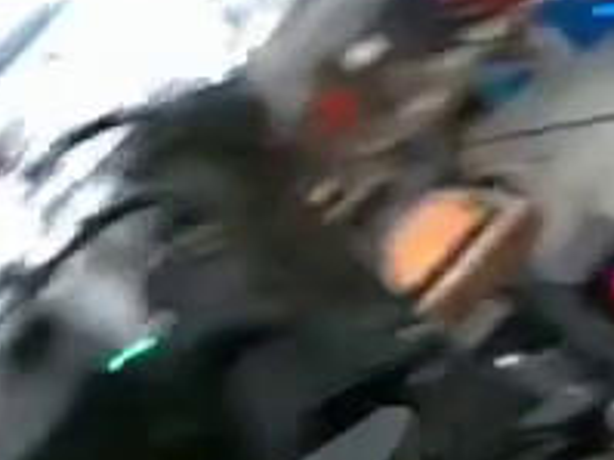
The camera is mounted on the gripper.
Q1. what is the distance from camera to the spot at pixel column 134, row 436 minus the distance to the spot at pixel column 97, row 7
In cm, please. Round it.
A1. -502 centimetres

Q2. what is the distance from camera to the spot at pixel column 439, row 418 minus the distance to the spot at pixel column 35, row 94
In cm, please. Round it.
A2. -503 centimetres

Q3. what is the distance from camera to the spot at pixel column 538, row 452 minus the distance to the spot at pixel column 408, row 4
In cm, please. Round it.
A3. -533 centimetres

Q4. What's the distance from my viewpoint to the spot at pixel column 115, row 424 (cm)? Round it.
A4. 35 centimetres

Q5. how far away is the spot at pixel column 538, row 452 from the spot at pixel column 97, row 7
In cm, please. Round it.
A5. 529 centimetres

